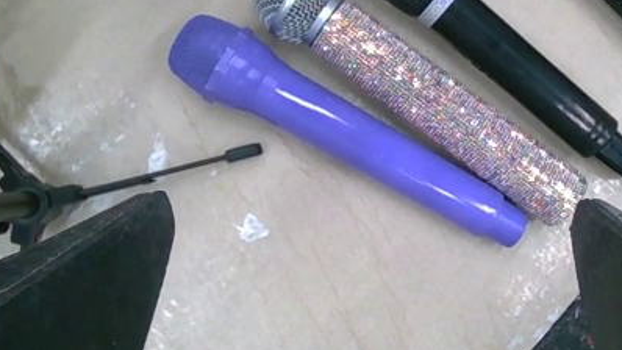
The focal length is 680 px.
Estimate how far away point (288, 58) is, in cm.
42.2
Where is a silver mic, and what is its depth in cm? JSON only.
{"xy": [310, 16], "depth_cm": 38.8}
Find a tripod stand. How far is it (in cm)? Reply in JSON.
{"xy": [16, 211], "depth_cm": 33.6}
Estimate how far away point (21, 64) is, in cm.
40.6
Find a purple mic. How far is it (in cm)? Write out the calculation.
Pixel: (227, 64)
Endpoints: (177, 39), (521, 211)
Apparent size = √((521 − 177)² + (211 − 39)²) = 385 px
True size ≈ 22.6 cm
Distance from the camera = focal length × true size / apparent size = 680 × 22.6 / 385 = 39.9 cm
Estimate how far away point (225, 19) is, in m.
0.425
